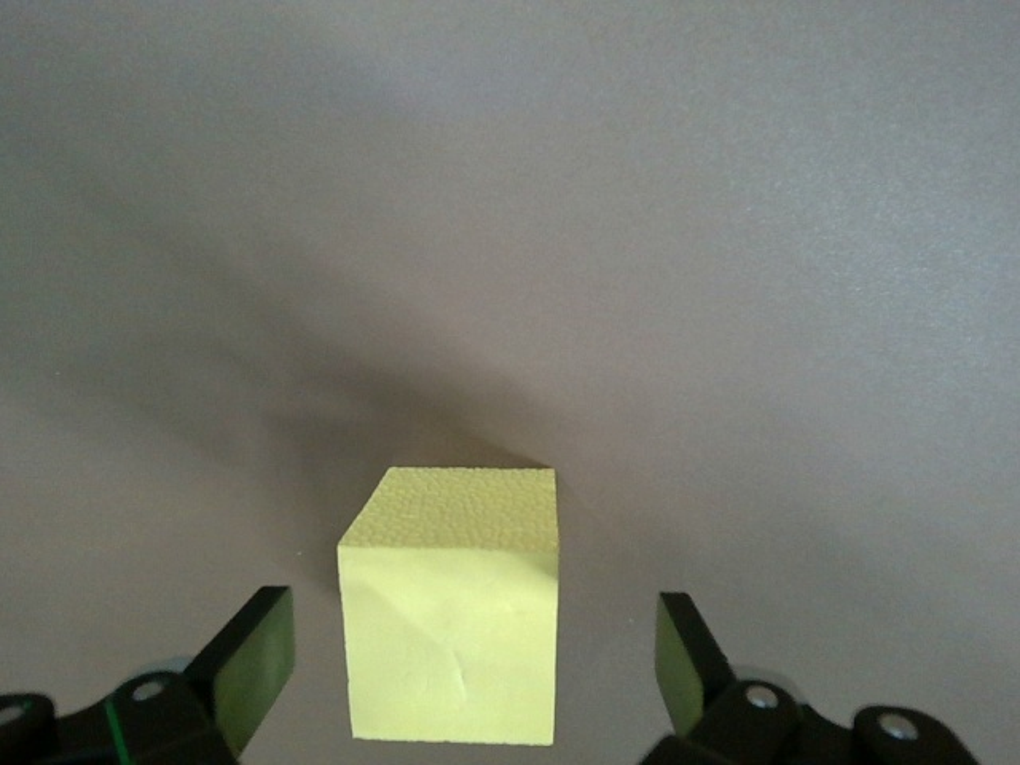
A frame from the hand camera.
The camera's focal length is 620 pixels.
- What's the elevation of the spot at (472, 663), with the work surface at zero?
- 6.2 cm
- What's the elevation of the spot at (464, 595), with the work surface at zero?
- 6.1 cm
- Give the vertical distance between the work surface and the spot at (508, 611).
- 6.1 cm
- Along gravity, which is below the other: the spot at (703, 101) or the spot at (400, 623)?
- the spot at (703, 101)
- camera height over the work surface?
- 19.6 cm
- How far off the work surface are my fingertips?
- 6.4 cm
